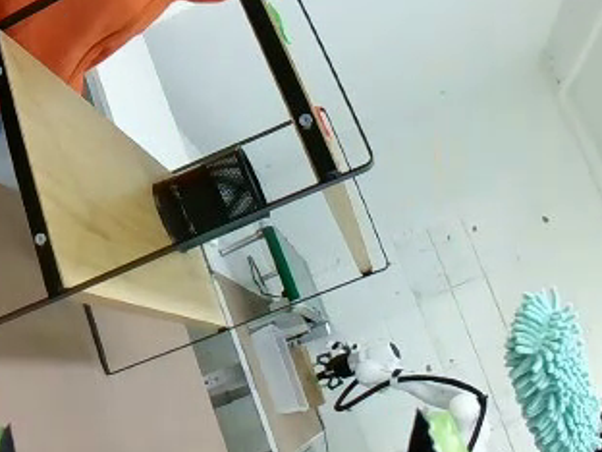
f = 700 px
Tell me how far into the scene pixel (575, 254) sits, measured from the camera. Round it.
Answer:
about 349 cm
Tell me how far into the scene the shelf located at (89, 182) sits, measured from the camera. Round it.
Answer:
about 51 cm
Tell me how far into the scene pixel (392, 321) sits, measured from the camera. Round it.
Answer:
about 353 cm
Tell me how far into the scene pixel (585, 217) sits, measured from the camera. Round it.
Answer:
about 351 cm
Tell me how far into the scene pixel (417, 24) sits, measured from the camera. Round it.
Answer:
about 277 cm
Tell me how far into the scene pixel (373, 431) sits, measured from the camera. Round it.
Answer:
about 331 cm
